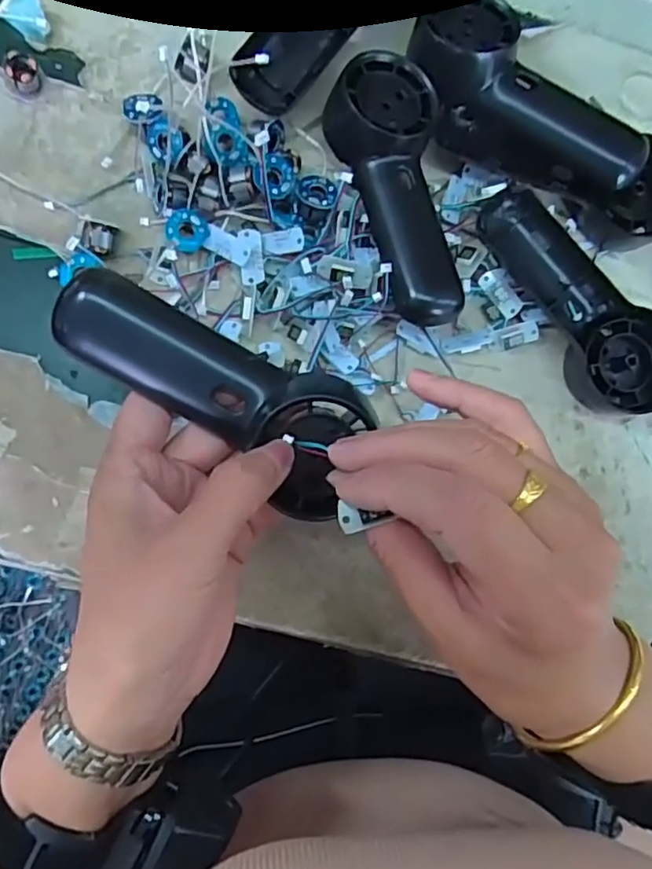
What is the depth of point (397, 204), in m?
0.327
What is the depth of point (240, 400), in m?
0.243
